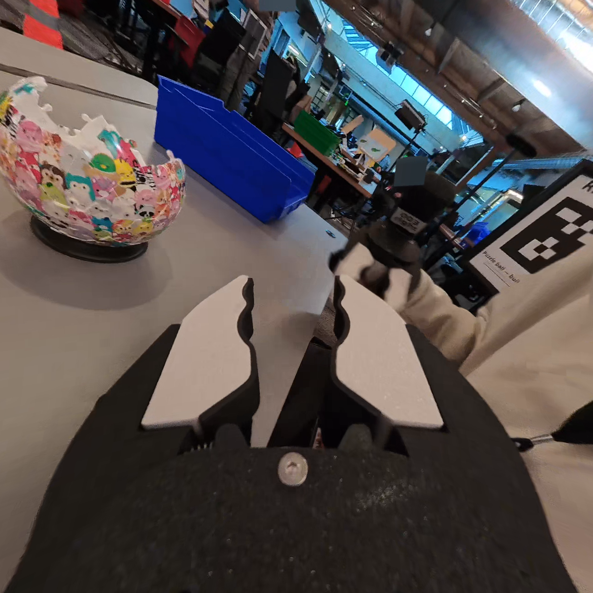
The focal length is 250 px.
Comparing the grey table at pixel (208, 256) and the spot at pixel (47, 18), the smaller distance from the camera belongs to the grey table at pixel (208, 256).
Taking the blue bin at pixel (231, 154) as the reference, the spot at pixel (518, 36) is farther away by 224.4 centimeters.
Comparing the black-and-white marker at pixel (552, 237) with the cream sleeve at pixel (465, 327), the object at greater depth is the black-and-white marker.
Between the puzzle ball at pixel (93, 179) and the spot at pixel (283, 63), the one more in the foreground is the puzzle ball at pixel (93, 179).
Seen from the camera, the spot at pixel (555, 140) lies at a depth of 452.3 centimeters.
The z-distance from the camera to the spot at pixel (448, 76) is 486.1 centimeters.
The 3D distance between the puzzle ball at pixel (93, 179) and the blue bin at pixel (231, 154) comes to 32.2 centimeters.
